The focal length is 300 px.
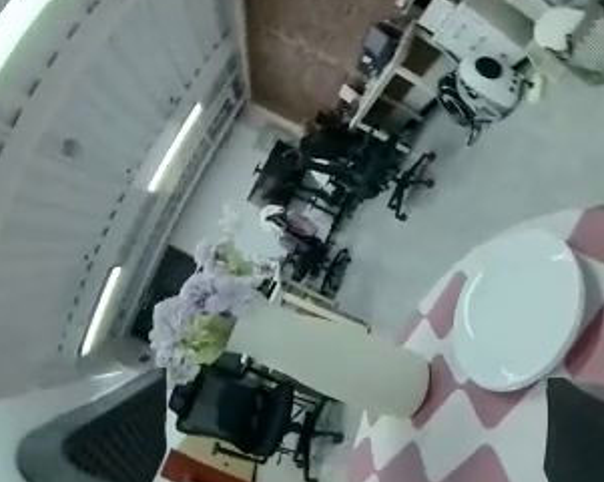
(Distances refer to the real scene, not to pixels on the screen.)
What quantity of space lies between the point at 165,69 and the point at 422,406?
3845mm

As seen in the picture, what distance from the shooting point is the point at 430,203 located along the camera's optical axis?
7.013 feet

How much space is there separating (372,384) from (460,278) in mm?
176

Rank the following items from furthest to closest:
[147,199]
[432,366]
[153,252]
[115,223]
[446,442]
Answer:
[153,252] → [147,199] → [115,223] → [432,366] → [446,442]

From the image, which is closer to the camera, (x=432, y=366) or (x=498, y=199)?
(x=432, y=366)

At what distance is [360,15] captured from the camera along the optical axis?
2428 millimetres

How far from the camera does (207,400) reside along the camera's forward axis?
2.05m

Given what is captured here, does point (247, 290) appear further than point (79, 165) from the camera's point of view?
No

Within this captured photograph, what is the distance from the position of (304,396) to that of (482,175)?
6.941ft

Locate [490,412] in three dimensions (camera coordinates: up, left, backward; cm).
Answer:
(-15.5, -16.2, -21.6)

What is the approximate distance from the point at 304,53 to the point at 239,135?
6.539ft

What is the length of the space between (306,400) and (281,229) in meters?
1.91

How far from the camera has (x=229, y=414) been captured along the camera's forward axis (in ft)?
6.67

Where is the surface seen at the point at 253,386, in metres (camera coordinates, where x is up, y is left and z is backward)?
(-1.108, 0.387, -2.214)

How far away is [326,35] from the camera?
292.9 cm

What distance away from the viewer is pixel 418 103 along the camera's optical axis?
3095 mm

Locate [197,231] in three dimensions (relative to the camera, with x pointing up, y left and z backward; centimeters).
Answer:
(14.2, 167.9, -484.1)

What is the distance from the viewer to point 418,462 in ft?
0.88

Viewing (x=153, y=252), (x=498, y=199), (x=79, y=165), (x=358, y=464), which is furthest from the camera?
(x=153, y=252)

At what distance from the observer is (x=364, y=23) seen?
8.197 ft

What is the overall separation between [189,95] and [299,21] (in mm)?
1747

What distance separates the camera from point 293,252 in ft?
11.85
